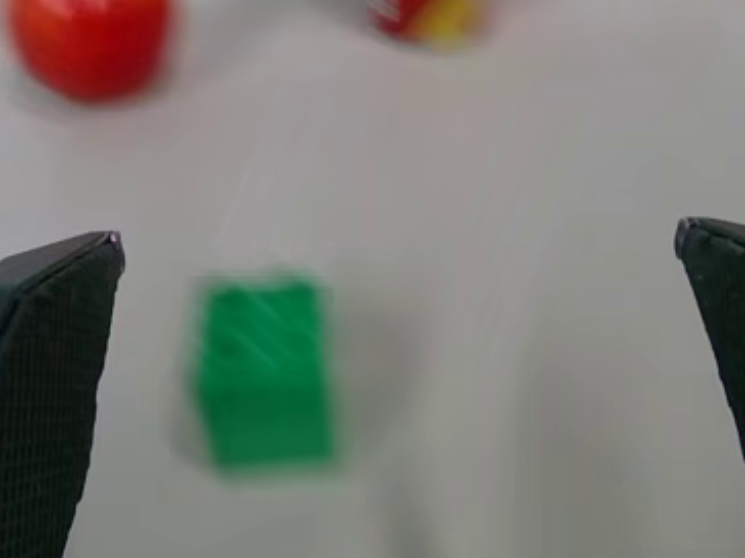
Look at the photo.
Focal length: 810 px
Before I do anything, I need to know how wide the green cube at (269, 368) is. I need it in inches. around 1.3in
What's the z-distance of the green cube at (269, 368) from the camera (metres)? around 0.184m
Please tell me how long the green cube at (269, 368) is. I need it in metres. around 0.049m
